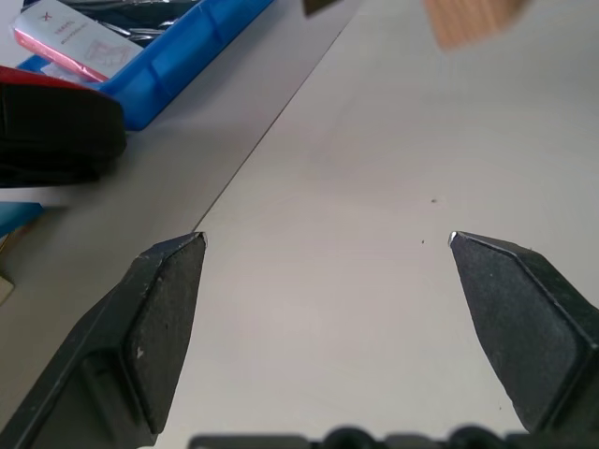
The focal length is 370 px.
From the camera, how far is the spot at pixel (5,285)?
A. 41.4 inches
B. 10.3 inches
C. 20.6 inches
B

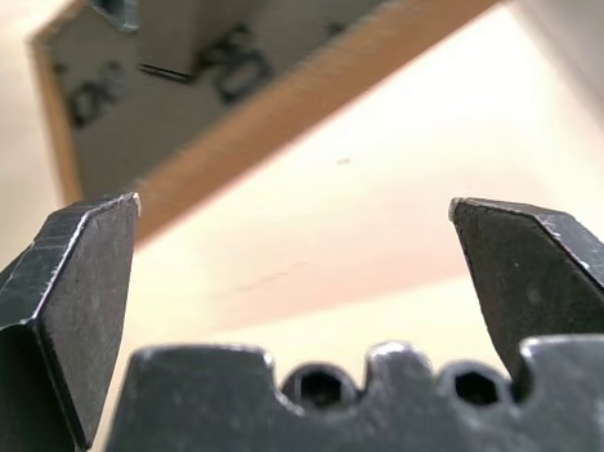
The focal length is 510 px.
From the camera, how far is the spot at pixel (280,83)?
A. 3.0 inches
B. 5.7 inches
B

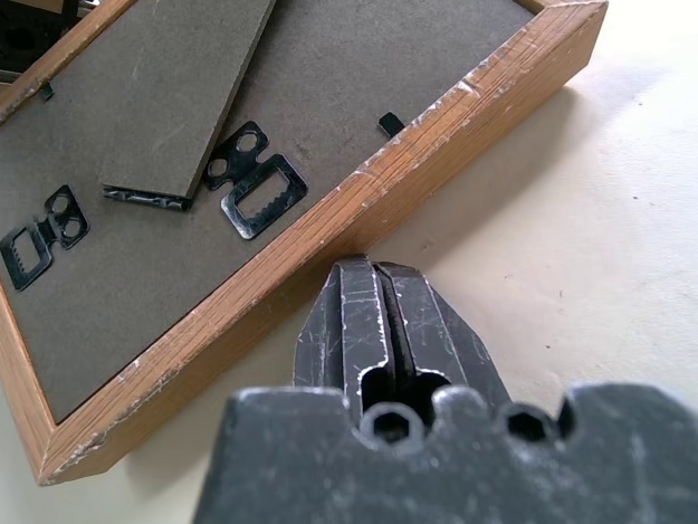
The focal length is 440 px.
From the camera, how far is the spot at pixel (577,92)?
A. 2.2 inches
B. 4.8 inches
B

